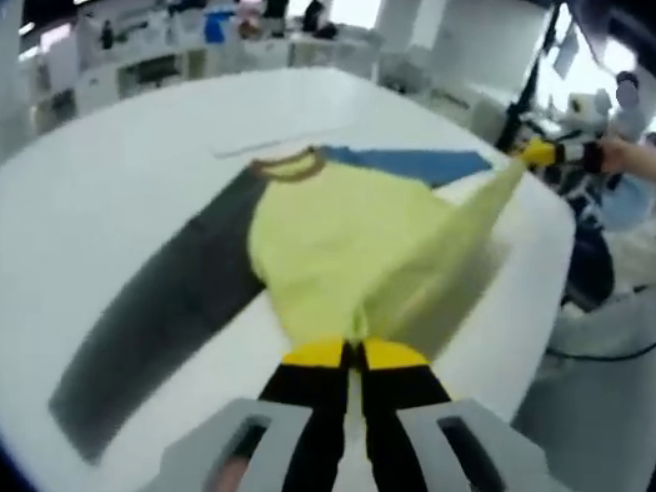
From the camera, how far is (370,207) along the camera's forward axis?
1.256 feet

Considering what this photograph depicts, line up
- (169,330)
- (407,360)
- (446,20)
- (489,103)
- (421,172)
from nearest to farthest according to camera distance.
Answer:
1. (407,360)
2. (169,330)
3. (421,172)
4. (489,103)
5. (446,20)

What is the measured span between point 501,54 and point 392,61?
83.79 inches

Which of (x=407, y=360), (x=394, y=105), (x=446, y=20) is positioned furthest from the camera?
(x=446, y=20)

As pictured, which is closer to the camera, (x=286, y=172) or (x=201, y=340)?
(x=201, y=340)

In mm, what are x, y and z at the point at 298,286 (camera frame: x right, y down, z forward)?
(-32, 42, 275)

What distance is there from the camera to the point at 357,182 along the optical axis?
1.383 ft

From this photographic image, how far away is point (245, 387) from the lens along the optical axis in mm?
205

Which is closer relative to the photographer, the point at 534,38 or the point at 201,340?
the point at 201,340

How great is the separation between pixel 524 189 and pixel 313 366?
2.274 feet

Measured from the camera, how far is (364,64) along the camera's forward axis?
6.819ft

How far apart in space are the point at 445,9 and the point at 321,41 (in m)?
3.149

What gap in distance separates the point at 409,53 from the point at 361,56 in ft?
4.552

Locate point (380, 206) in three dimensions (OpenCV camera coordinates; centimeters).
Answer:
(7.8, -5.8, 38.7)

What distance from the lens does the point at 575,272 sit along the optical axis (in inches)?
27.43

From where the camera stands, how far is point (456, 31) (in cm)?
308.5

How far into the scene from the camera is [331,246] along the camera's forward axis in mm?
323

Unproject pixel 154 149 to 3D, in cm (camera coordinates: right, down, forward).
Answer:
(-35.5, -18.3, 42.4)

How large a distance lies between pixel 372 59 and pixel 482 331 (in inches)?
105.54

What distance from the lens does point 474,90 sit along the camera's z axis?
1.743m

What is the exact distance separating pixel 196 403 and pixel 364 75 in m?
2.592

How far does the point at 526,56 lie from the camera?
2.488 meters

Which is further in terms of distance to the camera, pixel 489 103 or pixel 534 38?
pixel 534 38
